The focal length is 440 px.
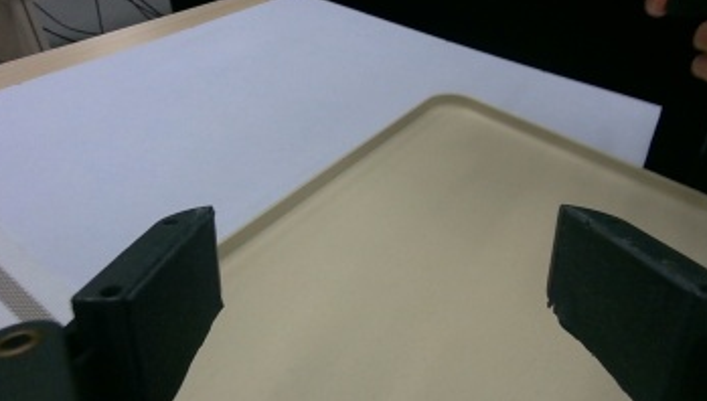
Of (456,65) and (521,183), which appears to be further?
(456,65)

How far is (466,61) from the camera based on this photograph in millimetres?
550

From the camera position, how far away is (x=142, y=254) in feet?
0.238

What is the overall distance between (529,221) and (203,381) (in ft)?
0.807

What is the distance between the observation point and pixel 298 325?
0.248 meters

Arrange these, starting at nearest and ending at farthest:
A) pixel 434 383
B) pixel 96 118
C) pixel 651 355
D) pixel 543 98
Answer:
pixel 651 355
pixel 434 383
pixel 96 118
pixel 543 98

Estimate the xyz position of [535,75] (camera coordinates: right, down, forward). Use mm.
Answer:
(223, -152, 536)

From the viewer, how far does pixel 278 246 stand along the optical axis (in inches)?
11.39

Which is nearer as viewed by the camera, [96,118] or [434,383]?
[434,383]

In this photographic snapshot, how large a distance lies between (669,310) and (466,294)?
218mm

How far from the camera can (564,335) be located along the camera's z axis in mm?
257

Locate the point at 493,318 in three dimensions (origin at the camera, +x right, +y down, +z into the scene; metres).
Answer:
(0.083, 0.070, 0.261)

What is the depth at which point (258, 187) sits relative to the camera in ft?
1.125

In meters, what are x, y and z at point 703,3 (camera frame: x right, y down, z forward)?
(0.160, -0.090, 0.200)

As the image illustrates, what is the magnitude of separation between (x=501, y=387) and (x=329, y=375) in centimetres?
9.0

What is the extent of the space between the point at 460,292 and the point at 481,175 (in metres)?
0.127

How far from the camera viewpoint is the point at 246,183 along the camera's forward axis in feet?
1.134

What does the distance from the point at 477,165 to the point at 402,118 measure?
8.1 centimetres

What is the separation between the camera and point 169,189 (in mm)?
332

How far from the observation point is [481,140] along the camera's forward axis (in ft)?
1.325

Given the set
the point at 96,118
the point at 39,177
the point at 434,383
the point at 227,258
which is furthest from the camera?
the point at 96,118

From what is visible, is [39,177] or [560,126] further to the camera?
[560,126]

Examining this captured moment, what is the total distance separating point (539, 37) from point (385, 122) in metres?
0.543
